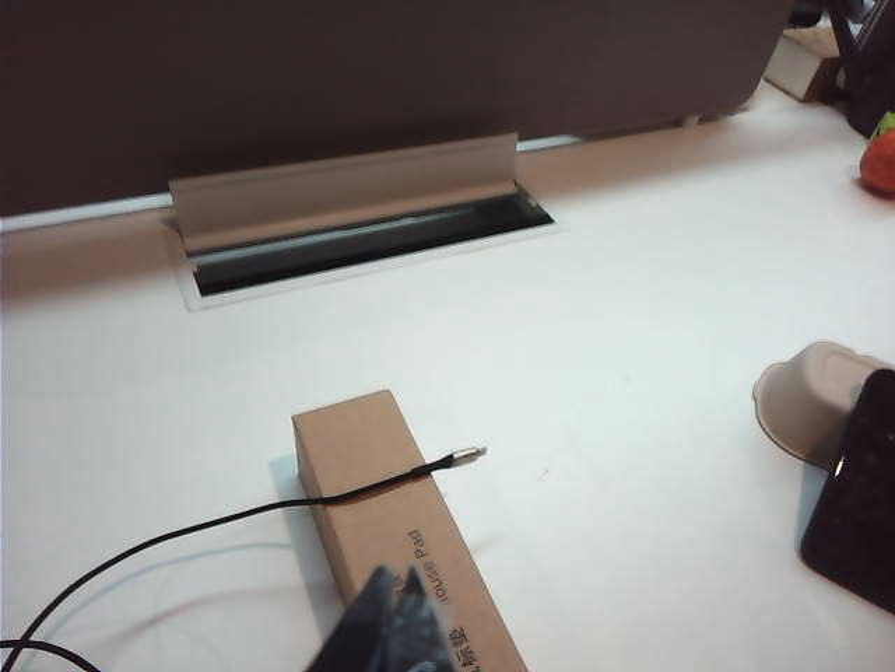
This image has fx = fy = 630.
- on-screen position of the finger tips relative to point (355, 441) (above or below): below
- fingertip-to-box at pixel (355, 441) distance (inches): 11.9
